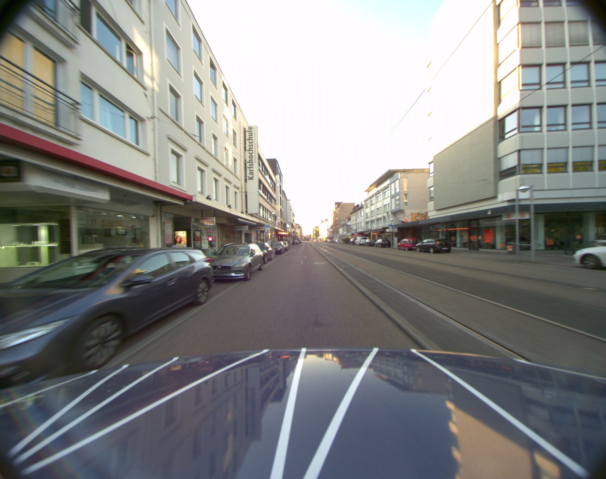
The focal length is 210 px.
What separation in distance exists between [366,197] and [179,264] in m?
58.0

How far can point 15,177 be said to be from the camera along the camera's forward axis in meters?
4.34

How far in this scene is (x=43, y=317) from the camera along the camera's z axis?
234cm

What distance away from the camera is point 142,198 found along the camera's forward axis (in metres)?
7.09

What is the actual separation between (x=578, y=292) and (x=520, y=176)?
51.3 feet

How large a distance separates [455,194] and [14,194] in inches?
1161

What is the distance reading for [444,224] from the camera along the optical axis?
86.5 ft

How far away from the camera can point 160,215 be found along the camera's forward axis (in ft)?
32.6

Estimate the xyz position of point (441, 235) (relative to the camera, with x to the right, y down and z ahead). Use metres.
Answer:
(17.15, -0.80, 26.47)

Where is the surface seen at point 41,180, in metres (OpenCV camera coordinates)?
(-5.74, -1.33, 4.65)

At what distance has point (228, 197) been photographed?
1911 centimetres

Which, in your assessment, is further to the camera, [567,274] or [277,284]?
[567,274]

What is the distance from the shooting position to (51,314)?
95.5 inches

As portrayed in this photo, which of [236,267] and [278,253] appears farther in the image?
[278,253]

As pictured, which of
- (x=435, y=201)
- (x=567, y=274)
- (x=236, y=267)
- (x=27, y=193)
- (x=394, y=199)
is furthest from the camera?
(x=394, y=199)

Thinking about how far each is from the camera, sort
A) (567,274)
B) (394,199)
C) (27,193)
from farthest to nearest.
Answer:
(394,199) → (567,274) → (27,193)

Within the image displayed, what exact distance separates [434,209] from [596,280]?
21.4 m

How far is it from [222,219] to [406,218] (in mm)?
32624

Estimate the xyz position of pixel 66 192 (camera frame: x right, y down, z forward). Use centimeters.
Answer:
(-571, -118, 510)

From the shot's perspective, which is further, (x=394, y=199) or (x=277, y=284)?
(x=394, y=199)

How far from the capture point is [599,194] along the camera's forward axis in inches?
629

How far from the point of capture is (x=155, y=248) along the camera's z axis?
961 centimetres

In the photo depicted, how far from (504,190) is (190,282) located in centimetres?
2363
